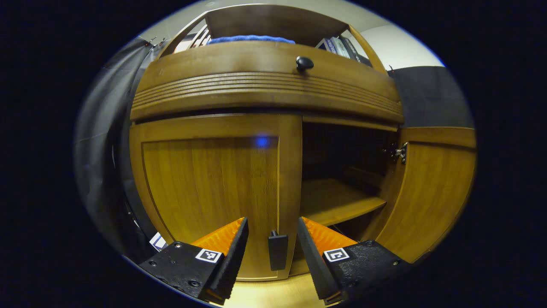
dist the wooden shoe cabinet located at (265, 85) to the shelf located at (338, 199) (cm)?
=> 33.1 cm.
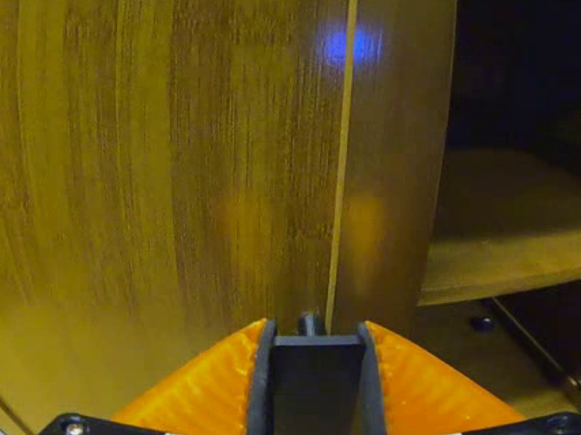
dist the spot at (260, 131) to the wooden shelf located at (536, 230) (cm)?
=> 20.1 cm.
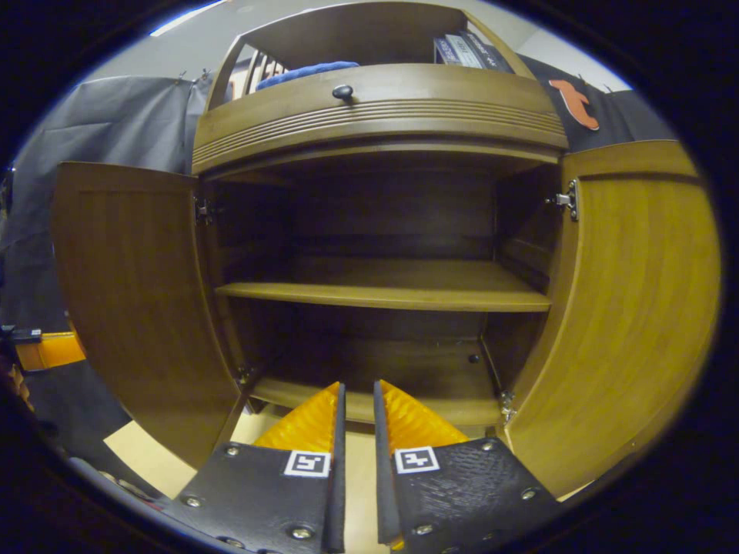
dist the cabinet located at (383, 115) to the open shelves located at (391, 292) (cm)?
=> 26.1 cm.
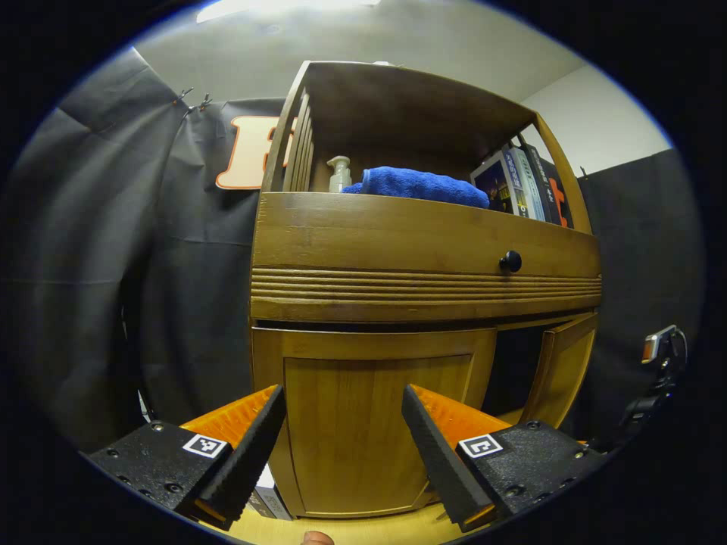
dist the pump bottle located at (338, 172) to the blue towel located at (422, 185) (cm)?
=> 25.2 cm.
